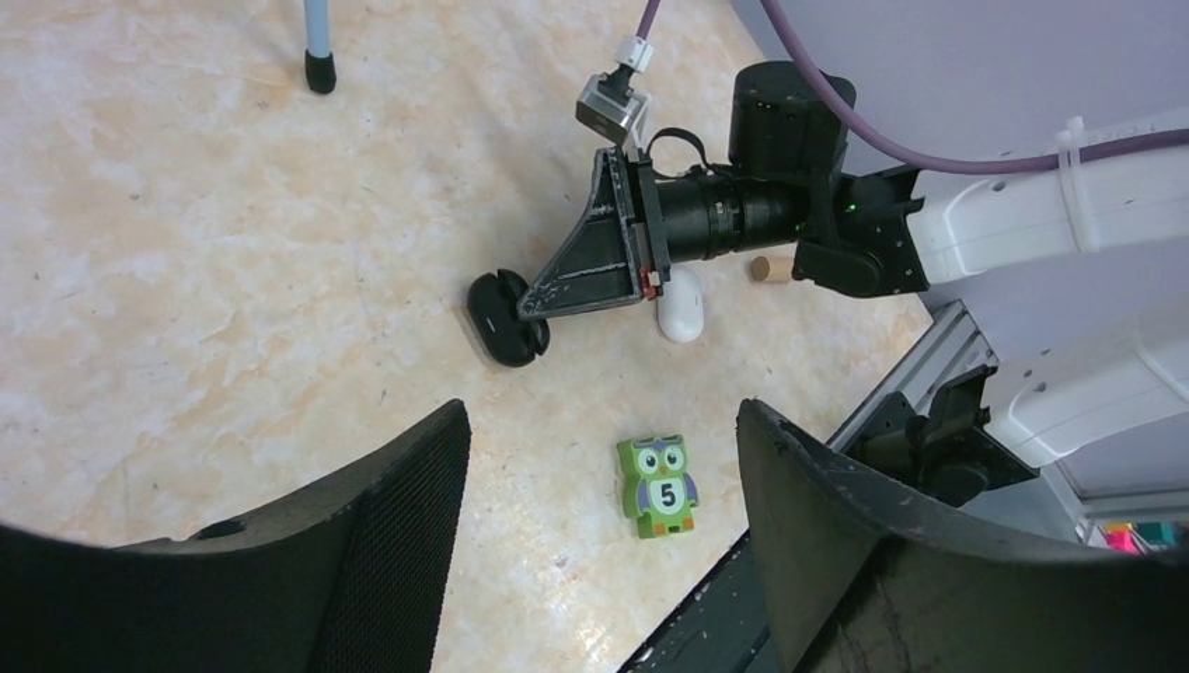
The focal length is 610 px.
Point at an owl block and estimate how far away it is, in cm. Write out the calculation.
Location: (658, 484)
Opposite edges: (653, 437), (664, 535)
Apparent size = √((664 - 653)² + (535 - 437)²) = 99 px
Actual size ≈ 6.8 cm
Depth = focal length × actual size / apparent size = 610 × 6.8 / 99 = 41.9 cm
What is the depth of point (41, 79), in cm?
33.9
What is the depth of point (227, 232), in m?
0.361
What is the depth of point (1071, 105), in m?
0.589
